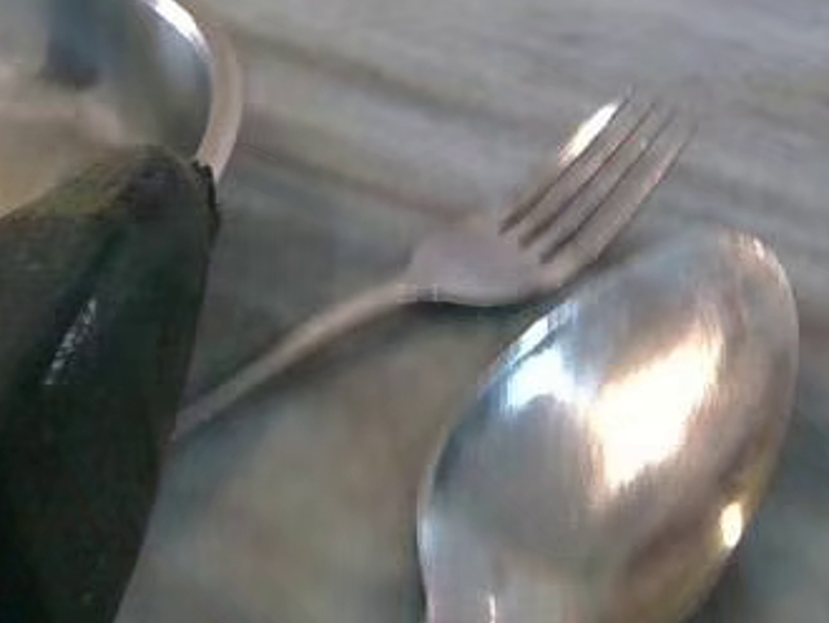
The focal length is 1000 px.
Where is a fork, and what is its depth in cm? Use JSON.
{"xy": [513, 252], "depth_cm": 17.9}
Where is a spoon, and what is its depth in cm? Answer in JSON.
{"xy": [591, 496], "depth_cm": 13.4}
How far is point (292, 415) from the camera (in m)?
0.152
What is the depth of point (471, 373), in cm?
15.9
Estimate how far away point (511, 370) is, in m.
0.149
